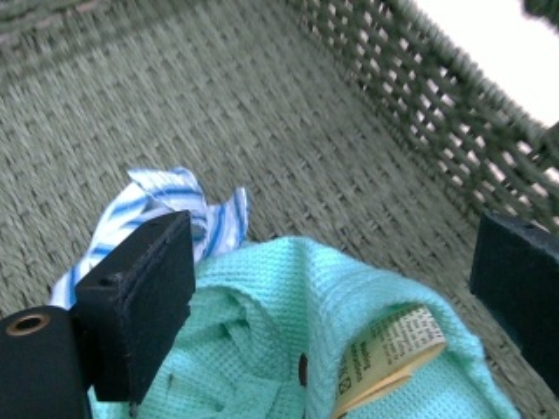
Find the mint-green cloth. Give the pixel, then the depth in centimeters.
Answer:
[280, 350], 14.7 centimeters

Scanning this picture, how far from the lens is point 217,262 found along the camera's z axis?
0.484 feet

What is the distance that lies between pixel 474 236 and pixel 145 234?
15.7cm

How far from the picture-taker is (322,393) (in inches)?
4.36

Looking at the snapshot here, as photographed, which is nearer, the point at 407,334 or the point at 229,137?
the point at 407,334

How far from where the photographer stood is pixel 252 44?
230 mm

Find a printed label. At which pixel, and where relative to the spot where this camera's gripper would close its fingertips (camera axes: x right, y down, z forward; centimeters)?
[388, 350], offset (1.9, 3.7, 0.6)

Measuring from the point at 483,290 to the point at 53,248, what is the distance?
0.19 meters

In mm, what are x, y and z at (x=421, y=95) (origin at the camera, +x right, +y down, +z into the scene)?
(64, -51, 167)

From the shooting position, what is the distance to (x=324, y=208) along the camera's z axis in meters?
0.19

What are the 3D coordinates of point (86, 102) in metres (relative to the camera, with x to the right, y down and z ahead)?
(-0.110, -0.062, 0.223)

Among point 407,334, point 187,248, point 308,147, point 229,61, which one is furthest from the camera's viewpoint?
point 229,61

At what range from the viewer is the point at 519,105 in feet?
0.42

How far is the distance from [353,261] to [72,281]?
0.11 metres

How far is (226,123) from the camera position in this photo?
21.1 cm

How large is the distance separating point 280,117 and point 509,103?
4.55 inches

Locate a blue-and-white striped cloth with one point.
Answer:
(184, 210)

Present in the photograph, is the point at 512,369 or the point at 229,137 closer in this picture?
the point at 512,369

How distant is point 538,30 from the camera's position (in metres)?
0.23

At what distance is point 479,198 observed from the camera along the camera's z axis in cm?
17.1
